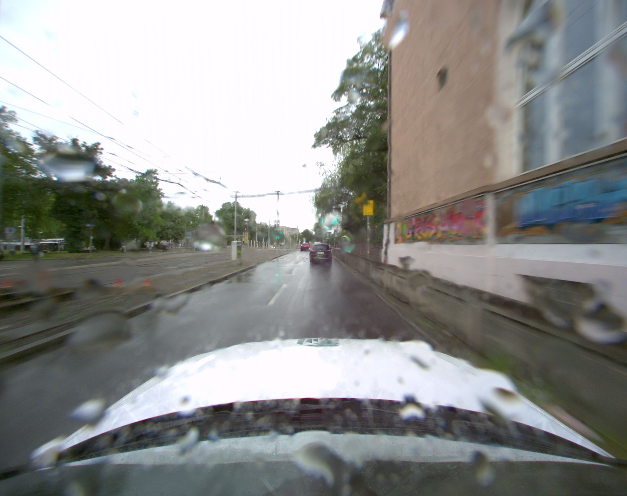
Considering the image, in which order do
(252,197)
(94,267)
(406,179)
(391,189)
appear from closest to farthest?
1. (406,179)
2. (391,189)
3. (94,267)
4. (252,197)

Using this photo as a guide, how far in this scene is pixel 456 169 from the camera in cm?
763

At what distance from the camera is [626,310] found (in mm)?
3438

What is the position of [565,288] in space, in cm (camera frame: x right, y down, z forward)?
(440, 69, 449)

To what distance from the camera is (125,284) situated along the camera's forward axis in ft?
28.5

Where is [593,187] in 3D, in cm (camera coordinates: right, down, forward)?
(423, -91, 384)

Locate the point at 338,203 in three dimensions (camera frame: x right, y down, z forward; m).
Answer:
(2.95, -5.11, 29.58)

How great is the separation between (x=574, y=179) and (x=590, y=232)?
2.92 feet

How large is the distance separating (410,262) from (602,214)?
735 centimetres

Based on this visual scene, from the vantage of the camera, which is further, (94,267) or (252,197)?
(252,197)

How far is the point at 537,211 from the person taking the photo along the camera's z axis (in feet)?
15.9

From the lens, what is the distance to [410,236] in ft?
36.3

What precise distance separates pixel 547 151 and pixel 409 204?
256 inches

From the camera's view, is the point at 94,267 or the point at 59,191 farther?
the point at 59,191

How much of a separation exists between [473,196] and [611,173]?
2.95 m

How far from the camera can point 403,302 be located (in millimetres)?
6083

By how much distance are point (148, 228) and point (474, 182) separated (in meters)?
46.9

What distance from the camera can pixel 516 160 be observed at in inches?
232

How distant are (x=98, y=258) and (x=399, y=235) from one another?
1226 inches

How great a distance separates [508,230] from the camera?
5.61 m

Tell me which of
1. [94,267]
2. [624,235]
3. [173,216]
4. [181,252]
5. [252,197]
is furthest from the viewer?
[173,216]

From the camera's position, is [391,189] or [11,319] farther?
[391,189]

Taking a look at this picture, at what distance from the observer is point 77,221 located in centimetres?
2949
